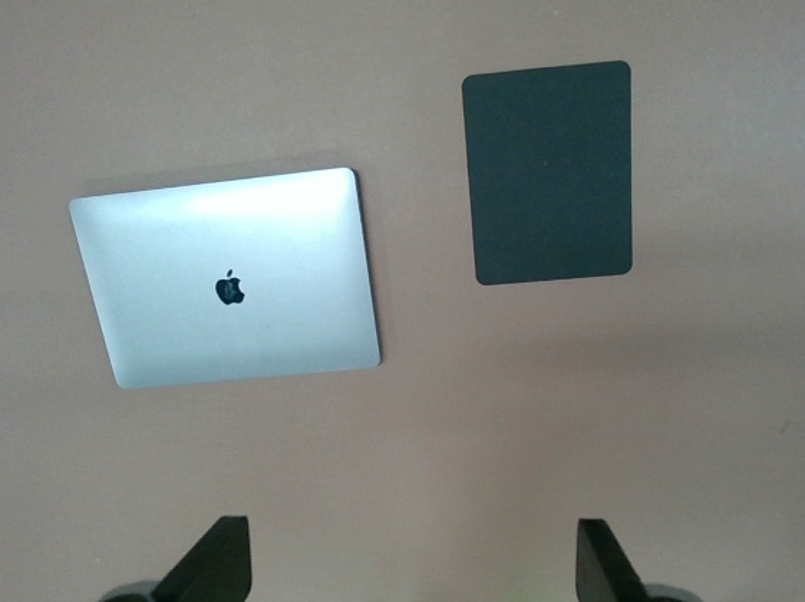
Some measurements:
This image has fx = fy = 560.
Compute the real length of the silver laptop. Round it. Answer in a sentence. Answer: Along its longest axis, the silver laptop measures 30 cm.
Is the breadth of the silver laptop smaller than 11 cm? Write 1 for yes and 0 for no. Answer: 0
The silver laptop is how far from the camera? Round it. Answer in a sentence. Answer: Along the camera's viewing axis, the silver laptop is 60 cm out.
